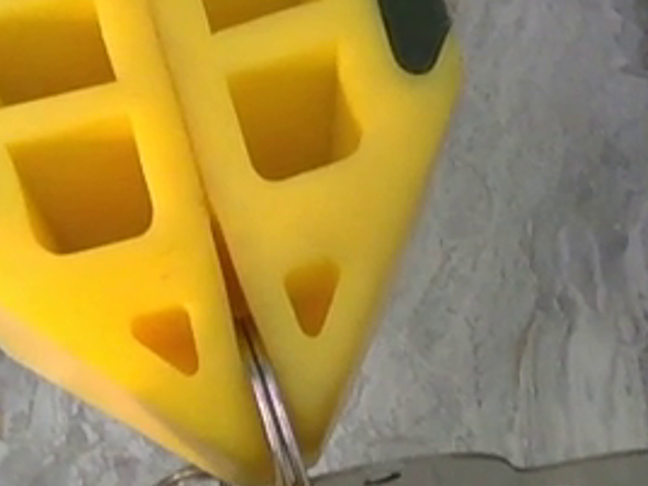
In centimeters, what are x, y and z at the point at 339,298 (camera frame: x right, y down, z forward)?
(0.1, 0.5, 8.4)

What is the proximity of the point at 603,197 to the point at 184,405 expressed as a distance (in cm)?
27.5

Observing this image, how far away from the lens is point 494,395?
0.949 ft

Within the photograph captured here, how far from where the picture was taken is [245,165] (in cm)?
8.2

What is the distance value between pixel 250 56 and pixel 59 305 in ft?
0.088

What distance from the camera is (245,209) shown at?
0.267 feet

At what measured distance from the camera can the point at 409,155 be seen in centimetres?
8.5

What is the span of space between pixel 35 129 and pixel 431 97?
0.114 ft

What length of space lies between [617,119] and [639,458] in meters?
0.131

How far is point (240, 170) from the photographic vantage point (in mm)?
82

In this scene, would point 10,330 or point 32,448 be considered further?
point 32,448

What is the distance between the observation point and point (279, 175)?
93 millimetres

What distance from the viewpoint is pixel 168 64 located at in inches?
3.23

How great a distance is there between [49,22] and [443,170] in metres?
0.262

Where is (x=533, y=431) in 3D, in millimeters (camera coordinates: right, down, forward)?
(63, 57, 284)

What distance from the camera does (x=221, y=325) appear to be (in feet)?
0.265

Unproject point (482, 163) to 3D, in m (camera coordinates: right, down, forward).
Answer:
(0.056, -0.028, 0.337)

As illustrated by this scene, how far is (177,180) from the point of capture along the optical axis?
81 millimetres
